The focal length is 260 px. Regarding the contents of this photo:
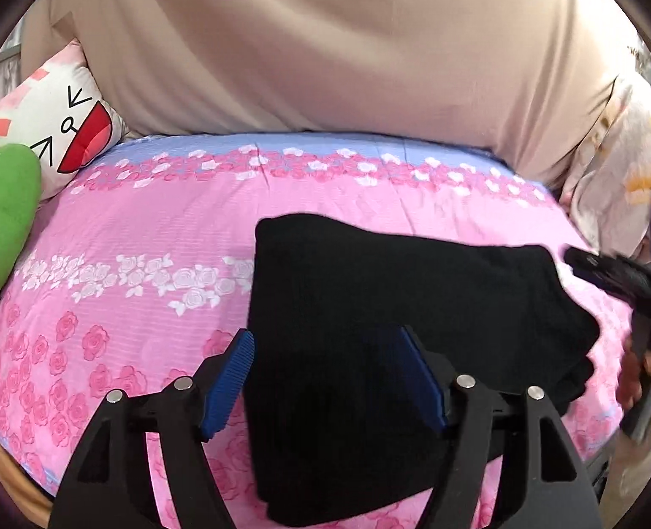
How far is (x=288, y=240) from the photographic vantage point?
0.751 feet

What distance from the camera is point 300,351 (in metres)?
0.171

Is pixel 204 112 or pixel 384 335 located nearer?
pixel 384 335

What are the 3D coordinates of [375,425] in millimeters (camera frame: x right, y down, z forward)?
(32, 102, 139)

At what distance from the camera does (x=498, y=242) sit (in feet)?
1.117

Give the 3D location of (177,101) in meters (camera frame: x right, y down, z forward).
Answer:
(-0.326, -0.357, 0.419)

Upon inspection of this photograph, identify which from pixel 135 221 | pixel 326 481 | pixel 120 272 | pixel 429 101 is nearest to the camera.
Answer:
pixel 326 481

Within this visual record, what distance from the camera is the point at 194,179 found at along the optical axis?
0.376 m

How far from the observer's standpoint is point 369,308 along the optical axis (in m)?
0.192

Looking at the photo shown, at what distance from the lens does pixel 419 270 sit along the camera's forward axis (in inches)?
8.52

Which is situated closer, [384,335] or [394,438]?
[394,438]

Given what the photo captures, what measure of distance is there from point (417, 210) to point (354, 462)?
0.332 metres

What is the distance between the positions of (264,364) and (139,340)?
0.424ft

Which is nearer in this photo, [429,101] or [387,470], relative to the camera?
[387,470]

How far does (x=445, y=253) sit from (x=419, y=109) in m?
0.372

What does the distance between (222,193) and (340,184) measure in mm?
180

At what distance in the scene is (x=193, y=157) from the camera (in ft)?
1.429

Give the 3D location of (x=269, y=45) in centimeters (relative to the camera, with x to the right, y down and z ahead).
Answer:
(-9.5, -37.3, 31.7)

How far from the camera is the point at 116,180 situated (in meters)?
0.375

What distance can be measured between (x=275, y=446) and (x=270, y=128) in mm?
566

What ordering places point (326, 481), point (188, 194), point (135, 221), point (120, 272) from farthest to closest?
point (188, 194) > point (135, 221) > point (120, 272) > point (326, 481)

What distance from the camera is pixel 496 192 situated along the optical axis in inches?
18.13

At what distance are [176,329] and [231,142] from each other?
1.409 ft
